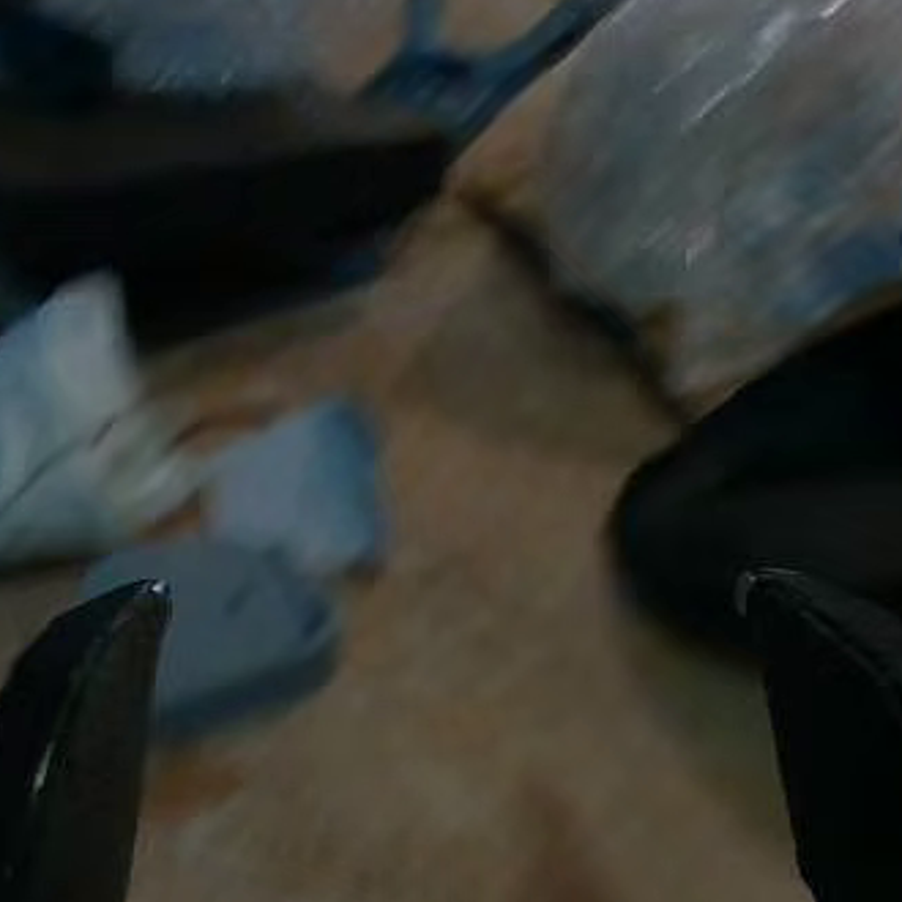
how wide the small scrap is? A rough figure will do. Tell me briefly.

My estimate is 3 centimetres.

